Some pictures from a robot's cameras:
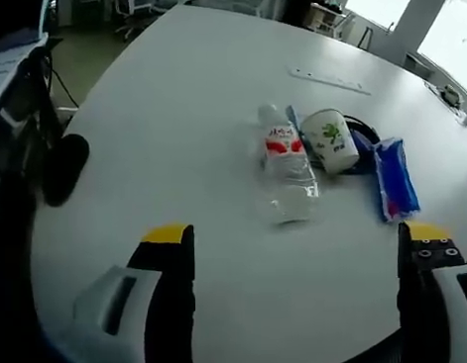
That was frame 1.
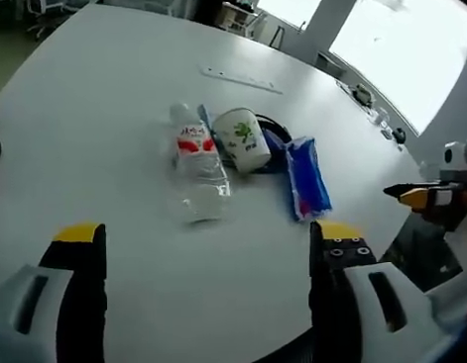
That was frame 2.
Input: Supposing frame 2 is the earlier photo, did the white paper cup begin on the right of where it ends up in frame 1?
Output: No
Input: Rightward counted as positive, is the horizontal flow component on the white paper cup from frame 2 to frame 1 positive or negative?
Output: Positive
